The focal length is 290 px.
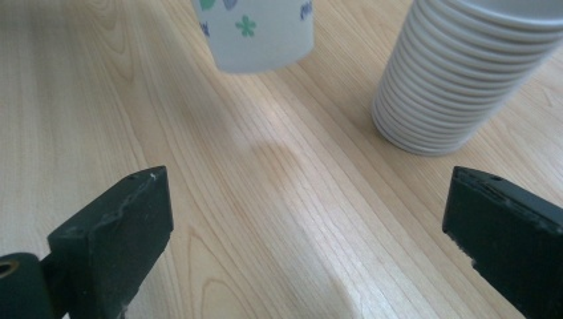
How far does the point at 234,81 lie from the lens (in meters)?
0.233

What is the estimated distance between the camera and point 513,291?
6.8 centimetres

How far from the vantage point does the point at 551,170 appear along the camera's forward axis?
0.639 feet

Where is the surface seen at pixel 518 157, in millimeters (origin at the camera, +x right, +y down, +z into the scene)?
(166, -1, 200)

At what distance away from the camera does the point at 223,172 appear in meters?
0.188

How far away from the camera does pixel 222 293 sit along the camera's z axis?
149mm

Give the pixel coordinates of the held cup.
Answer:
[255, 29]

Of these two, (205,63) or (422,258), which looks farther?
(205,63)

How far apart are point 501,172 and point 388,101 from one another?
0.091m

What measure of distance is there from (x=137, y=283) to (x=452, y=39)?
15.8 cm

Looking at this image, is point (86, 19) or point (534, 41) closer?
point (534, 41)

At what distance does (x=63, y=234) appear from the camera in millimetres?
55

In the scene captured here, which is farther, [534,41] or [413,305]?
[413,305]

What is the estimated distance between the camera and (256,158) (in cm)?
19.4

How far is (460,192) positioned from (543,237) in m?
0.023

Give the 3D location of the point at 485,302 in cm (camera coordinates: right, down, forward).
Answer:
(10.7, 7.5, 15.0)

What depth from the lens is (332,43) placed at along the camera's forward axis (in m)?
0.264

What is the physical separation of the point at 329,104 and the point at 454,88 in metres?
0.091
